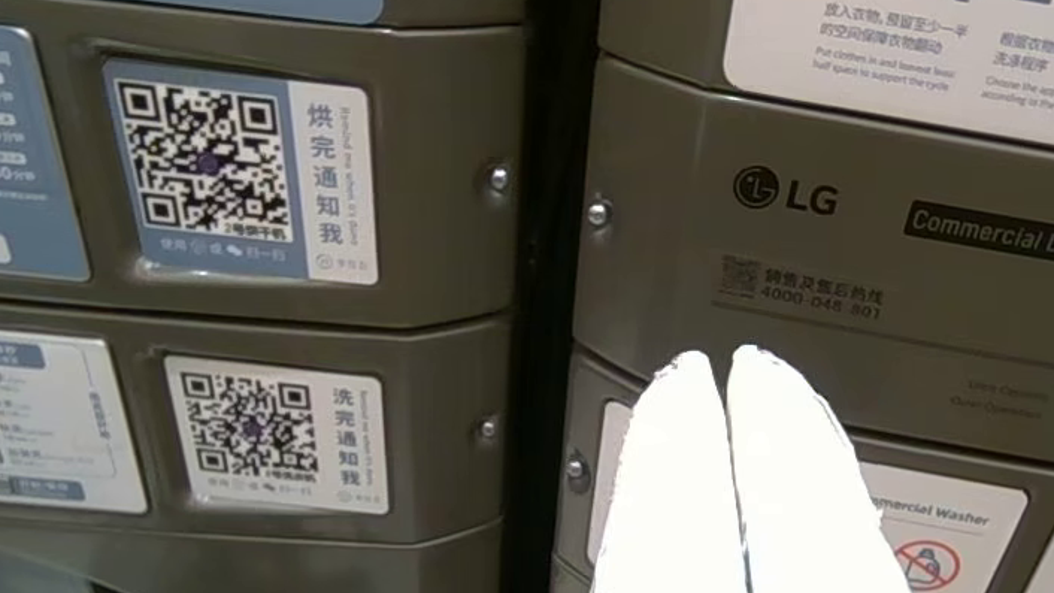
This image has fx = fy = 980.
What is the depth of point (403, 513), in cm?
50.1
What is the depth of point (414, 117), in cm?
37.7
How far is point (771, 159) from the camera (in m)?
0.351
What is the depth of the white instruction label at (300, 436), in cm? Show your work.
Real size ≈ 9.8 cm
Edges: (176, 428), (382, 442)
Apparent size = sqrt((382 - 176)^2 + (442 - 428)^2) = 206 px
Distance from the camera = focal length * real size / apparent size = 980 * 9.8 / 206 = 46.6 cm
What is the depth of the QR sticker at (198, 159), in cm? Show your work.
Real size ≈ 6.2 cm
Edges: (127, 151), (286, 169)
Apparent size = sqrt((286 - 127)^2 + (169 - 151)^2) = 160 px
Distance from the camera = focal length * real size / apparent size = 980 * 6.2 / 160 = 38.0 cm
